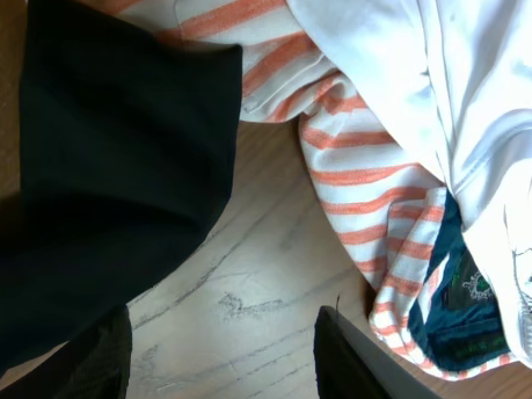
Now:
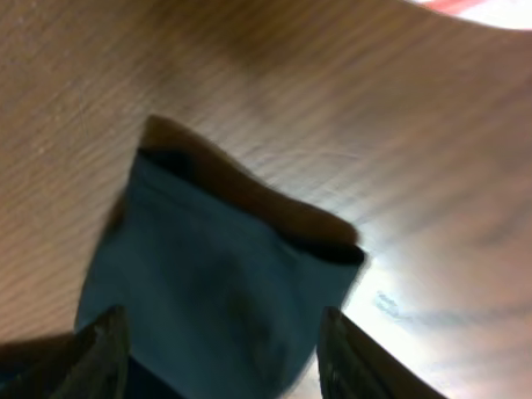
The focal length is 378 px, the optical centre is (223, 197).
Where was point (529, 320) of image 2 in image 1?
[327, 295]
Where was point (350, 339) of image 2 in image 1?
on the gripper
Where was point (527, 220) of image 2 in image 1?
[305, 229]
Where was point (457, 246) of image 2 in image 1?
[268, 252]
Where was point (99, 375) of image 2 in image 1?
on the gripper
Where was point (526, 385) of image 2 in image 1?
hidden
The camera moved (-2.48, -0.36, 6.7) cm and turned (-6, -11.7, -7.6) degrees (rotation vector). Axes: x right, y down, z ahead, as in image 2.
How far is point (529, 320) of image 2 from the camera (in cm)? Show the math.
In image 1: (327, 295)
Lens distortion: small
Corrected for the turn = (327, 295) rotated by (6, 11.7, 7.6) degrees = (400, 278)
Parallax in x = 400 − 529 = -129 px
Pixels from centre = 400 − 223 = 177 px
Depth = (focal length × move right − pixels from centre × move ahead) ÷ parallax = (378 × (-2.48) − 177 × 6.7) ÷ (-129) = (-937.44 − 1185.9) ÷ (-129) = -2123.34 ÷ (-129) = 16.5 cm
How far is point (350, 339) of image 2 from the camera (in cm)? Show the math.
In image 1: it moves with the camera, so can't triangulate
Depth by eye ≈ 7.6 cm
